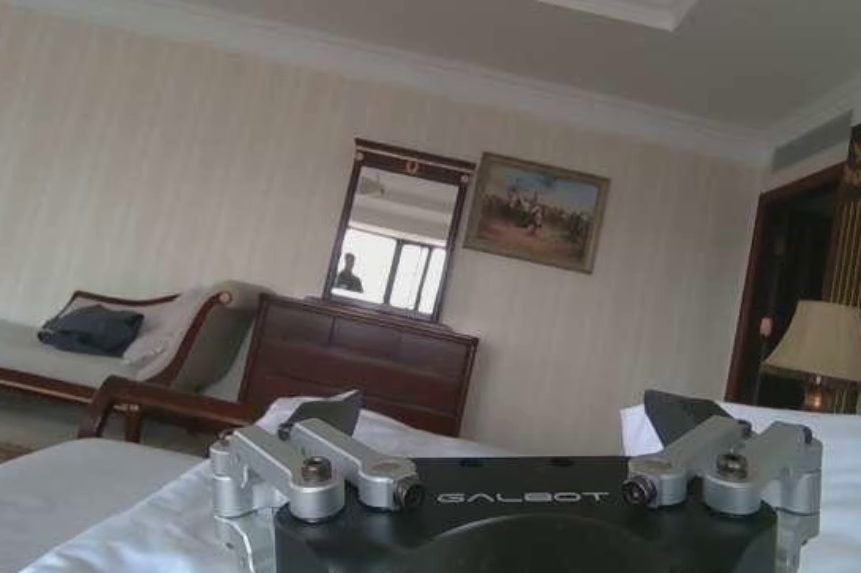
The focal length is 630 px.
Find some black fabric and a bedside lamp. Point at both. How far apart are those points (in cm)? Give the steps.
Black fabric: at (93, 330), depth ~ 309.0 cm
Bedside lamp: at (823, 348), depth ~ 241.0 cm
Offset in the image plane ~ 325.5 cm
Depth offset = 309.0 - 241.0 = 68.0 cm
Distance = sqrt(offset in the image plane**2 + depth offset**2) = sqrt(325.5**2 + 68.0**2) = 332.5 cm
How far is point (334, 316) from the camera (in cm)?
323.8
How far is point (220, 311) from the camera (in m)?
3.030
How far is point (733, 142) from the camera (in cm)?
391.4
